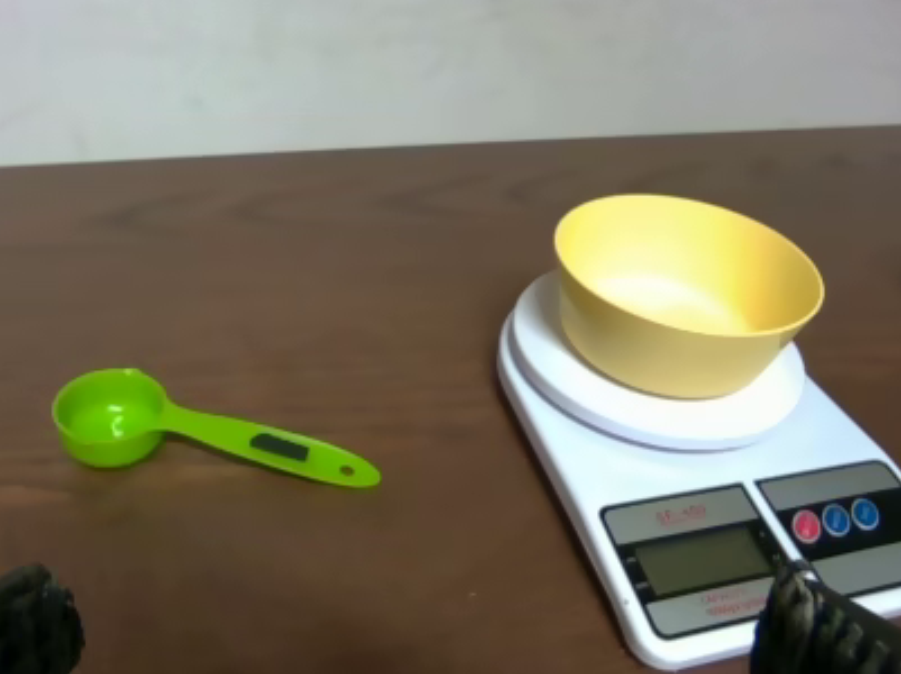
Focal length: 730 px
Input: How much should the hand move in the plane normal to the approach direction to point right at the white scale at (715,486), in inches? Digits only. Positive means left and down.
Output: [-4.8, +4.3]
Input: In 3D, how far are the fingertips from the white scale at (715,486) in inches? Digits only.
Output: 9.5
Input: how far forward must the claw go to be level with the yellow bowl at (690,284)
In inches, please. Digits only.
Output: 11.4
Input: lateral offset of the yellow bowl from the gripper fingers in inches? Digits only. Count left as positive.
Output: -5.5
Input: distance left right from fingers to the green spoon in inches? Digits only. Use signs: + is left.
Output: +5.4
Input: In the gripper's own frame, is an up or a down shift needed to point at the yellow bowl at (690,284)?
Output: down
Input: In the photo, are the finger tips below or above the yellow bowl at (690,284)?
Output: below
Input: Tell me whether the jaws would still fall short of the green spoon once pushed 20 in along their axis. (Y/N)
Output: N
